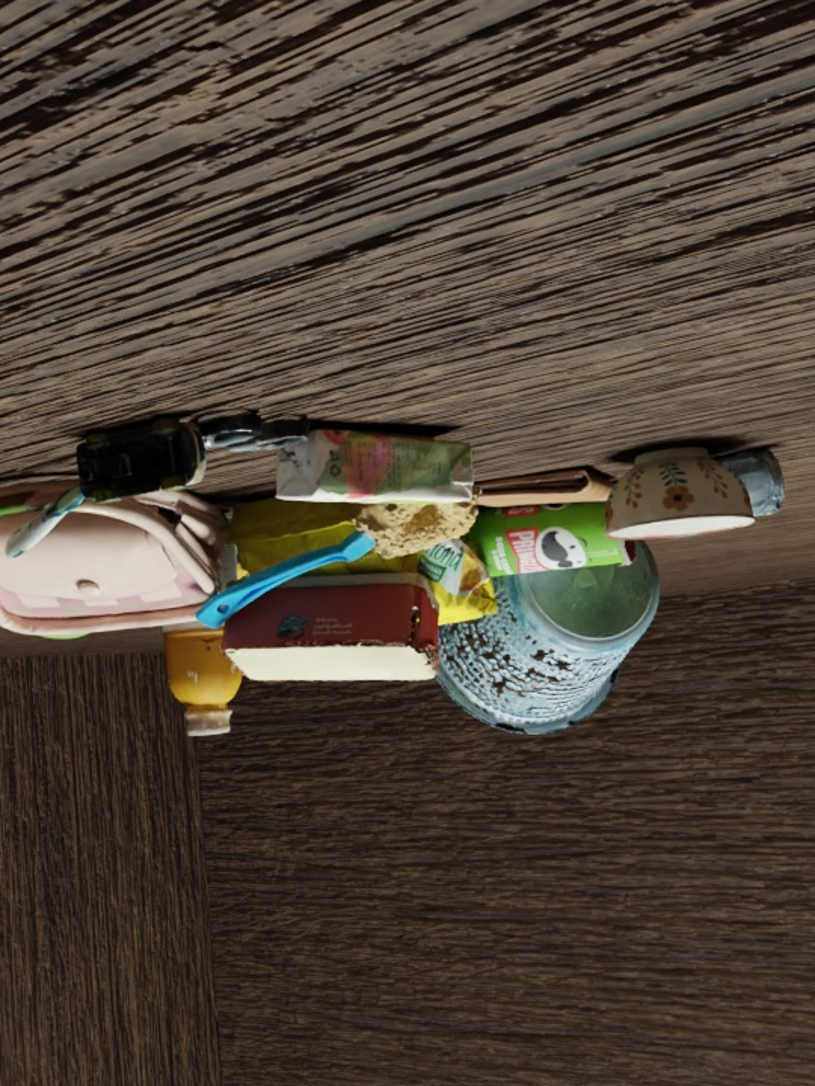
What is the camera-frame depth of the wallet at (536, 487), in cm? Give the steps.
Opposite edges: (474, 489), (614, 482)
Real size across the view ≈ 11.8 cm
Apparent size = √((614 − 474)² + (489 − 482)²) = 140 px
Focal length ≈ 1380 px
Distance = focal length × real size / apparent size = 1380 × 11.8 / 140 = 116.3 cm
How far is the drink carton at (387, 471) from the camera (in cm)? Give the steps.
Opposite edges: (276, 463), (473, 473)
Real size across the view ≈ 12.7 cm
Apparent size = √((473 − 276)² + (473 − 463)²) = 197 px
Distance = focal length × real size / apparent size = 1380 × 12.7 / 197 = 89.0 cm
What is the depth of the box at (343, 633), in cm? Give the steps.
Opposite edges: (222, 628), (438, 628)
Real size across the view ≈ 17.5 cm
Apparent size = 438 − 222 = 216 px
Distance = focal length × real size / apparent size = 1380 × 17.5 / 216 = 111.8 cm
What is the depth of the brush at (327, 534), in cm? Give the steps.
Opposite edges: (203, 606), (491, 611)
Real size across the view ≈ 21.8 cm
Apparent size = √((491 − 203)² + (611 − 606)²) = 288 px
Distance = focal length × real size / apparent size = 1380 × 21.8 / 288 = 104.5 cm
